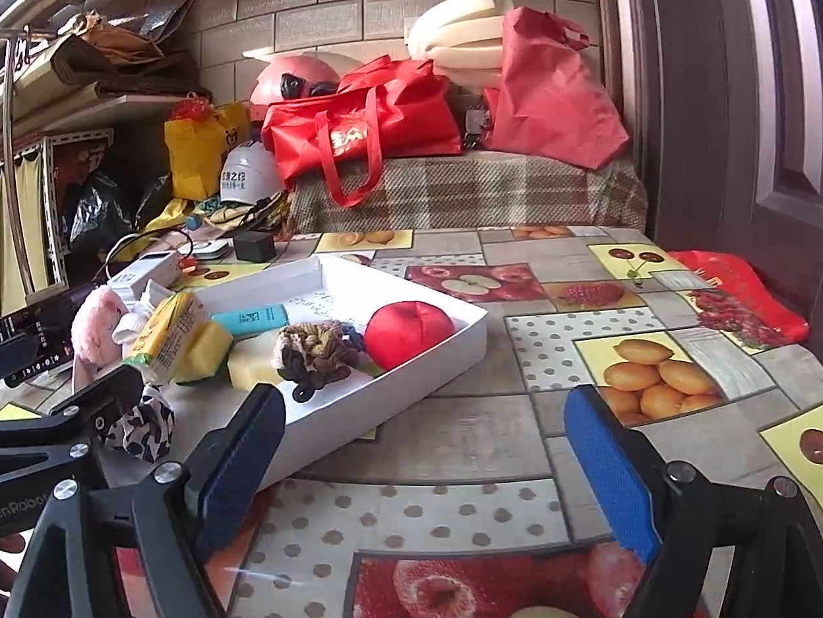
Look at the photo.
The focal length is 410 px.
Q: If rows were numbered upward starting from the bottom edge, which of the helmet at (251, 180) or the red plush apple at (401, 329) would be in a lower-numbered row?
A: The red plush apple.
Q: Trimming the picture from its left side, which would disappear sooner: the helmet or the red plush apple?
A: The helmet.
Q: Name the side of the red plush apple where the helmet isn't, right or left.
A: Right.
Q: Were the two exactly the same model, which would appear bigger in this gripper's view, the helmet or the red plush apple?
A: The red plush apple.
